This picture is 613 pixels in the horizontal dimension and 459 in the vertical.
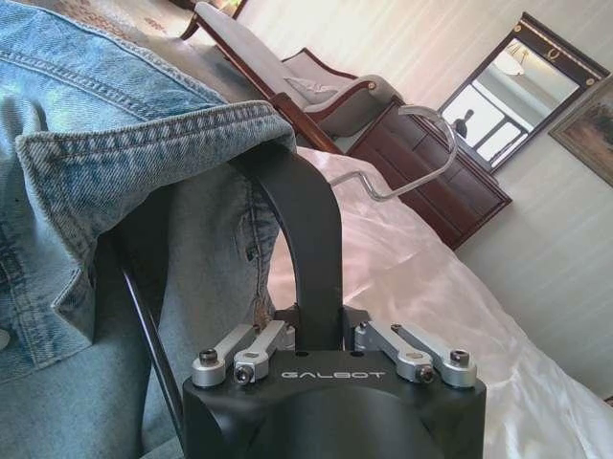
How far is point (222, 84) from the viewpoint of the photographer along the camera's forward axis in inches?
130.29

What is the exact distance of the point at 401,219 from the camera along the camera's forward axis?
3.943 ft

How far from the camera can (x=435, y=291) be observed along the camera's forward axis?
93.6cm

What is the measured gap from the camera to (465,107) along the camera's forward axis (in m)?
3.13

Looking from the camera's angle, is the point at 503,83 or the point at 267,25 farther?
the point at 267,25

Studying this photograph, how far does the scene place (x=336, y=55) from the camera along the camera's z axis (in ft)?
11.99

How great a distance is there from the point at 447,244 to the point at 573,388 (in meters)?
1.75

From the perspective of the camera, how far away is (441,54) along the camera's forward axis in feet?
10.52

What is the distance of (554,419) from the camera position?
877 mm

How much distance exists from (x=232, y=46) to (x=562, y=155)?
2.85m

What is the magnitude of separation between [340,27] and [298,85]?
101.6 cm

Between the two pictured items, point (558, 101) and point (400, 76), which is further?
point (400, 76)

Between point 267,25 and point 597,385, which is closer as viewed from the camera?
point 597,385

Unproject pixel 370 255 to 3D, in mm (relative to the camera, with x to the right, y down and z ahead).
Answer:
(142, 50, 778)

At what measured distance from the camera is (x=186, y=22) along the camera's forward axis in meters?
4.17

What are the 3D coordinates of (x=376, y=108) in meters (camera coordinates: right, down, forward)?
(0.642, -1.050, 3.188)

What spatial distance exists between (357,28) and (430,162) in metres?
1.62
